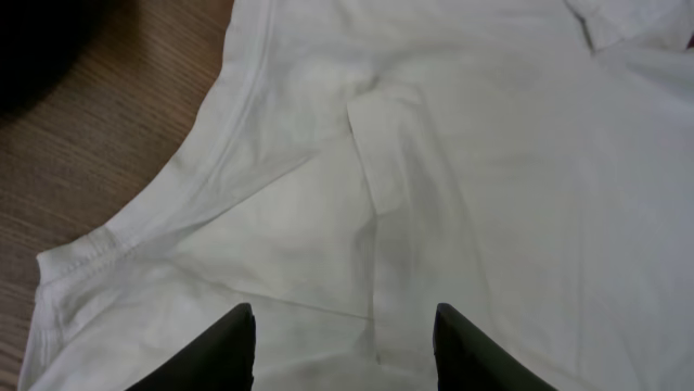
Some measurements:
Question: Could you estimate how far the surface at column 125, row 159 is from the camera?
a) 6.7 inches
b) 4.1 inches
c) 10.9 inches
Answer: a

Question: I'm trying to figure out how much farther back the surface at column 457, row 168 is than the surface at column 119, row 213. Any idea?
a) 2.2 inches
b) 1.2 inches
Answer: a

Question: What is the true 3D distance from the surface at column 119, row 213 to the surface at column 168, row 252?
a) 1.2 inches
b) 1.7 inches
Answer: a

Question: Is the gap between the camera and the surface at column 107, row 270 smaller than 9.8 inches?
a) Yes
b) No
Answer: a

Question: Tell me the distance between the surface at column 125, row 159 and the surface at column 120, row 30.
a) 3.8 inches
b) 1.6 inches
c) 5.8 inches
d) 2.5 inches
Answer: d

